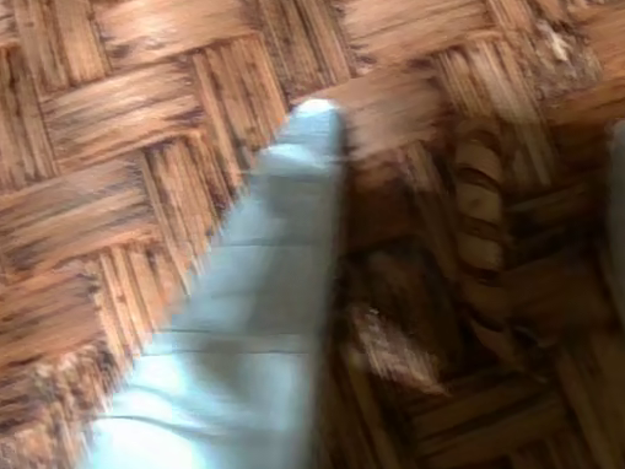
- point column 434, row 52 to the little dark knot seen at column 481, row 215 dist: 3 centimeters
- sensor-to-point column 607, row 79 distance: 13 centimeters
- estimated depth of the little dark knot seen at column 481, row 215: 13 centimeters
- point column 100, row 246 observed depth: 13 centimeters
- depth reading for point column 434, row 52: 13 centimeters
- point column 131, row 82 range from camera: 14 centimeters
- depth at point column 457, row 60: 13 centimeters
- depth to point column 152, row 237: 13 centimeters
